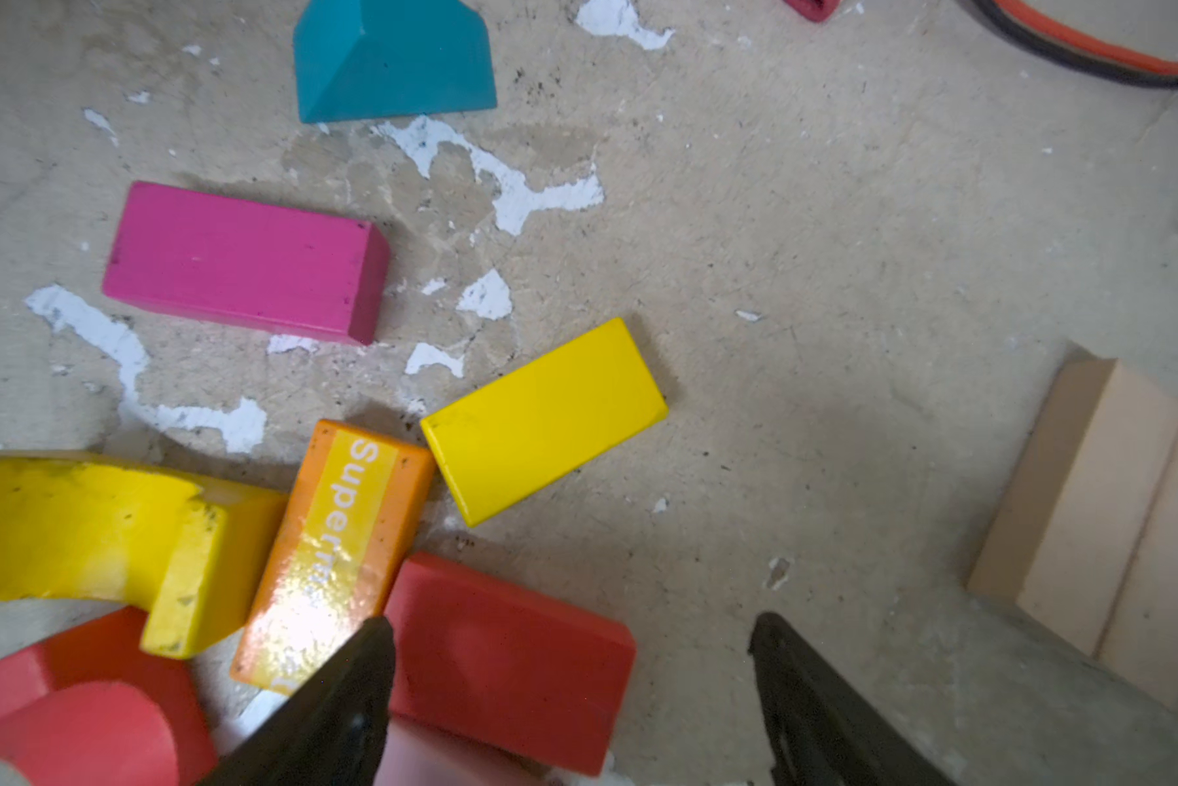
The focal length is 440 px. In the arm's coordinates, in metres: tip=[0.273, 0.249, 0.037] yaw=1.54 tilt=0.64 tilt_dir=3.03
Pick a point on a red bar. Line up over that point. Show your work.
Red bar: at (508, 647)
Going straight down, the gripper lands at: (562, 622)
Gap right in the picture ~ -0.013 m
Gap up in the picture ~ -0.005 m
Picture right, in the arm's axes = (cos(yaw), sin(yaw)) = (cos(1.54), sin(1.54)) = (0.031, 1.000)
Picture up, in the arm's axes = (-sin(yaw), cos(yaw)) = (-1.000, 0.031)
Move = gap right * picture right + gap up * picture up = -0.013 * (0.031, 1.000) + (-0.005) * (-1.000, 0.031) = (0.005, -0.013) m
Goal = tip + move = (0.273, 0.249) + (0.005, -0.013) = (0.278, 0.236) m
Length of the move = sqrt(0.005**2 + (-0.013)**2) = 0.014 m
Lined up before moving (within 0.02 m)? 0.014 < 0.02, so yes
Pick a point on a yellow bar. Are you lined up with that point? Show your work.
Yellow bar: at (546, 421)
Going straight down, the gripper lands at: (562, 622)
Gap right in the picture ~ -0.004 m
Gap up in the picture ~ 0.046 m
Picture right, in the arm's axes = (cos(yaw), sin(yaw)) = (cos(1.54), sin(1.54)) = (0.031, 1.000)
Picture up, in the arm's axes = (-sin(yaw), cos(yaw)) = (-1.000, 0.031)
Move = gap right * picture right + gap up * picture up = -0.004 * (0.031, 1.000) + 0.046 * (-1.000, 0.031) = (-0.046, -0.003) m
Goal = tip + move = (0.273, 0.249) + (-0.046, -0.003) = (0.227, 0.246) m
Length of the move = sqrt((-0.046)**2 + (-0.003)**2) = 0.046 m
Lined up (within 0.02 m)? 0.046 >= 0.02, so no
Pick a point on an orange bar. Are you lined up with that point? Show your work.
Orange bar: at (338, 544)
Going straight down, the gripper lands at: (562, 622)
Gap right in the picture ~ -0.054 m
Gap up in the picture ~ 0.018 m
Picture right, in the arm's axes = (cos(yaw), sin(yaw)) = (cos(1.54), sin(1.54)) = (0.031, 1.000)
Picture up, in the arm's axes = (-sin(yaw), cos(yaw)) = (-1.000, 0.031)
Move = gap right * picture right + gap up * picture up = -0.054 * (0.031, 1.000) + 0.018 * (-1.000, 0.031) = (-0.020, -0.053) m
Goal = tip + move = (0.273, 0.249) + (-0.020, -0.053) = (0.253, 0.196) m
Length of the move = sqrt((-0.020)**2 + (-0.053)**2) = 0.057 m
Lined up (within 0.02 m)? 0.057 >= 0.02, so no
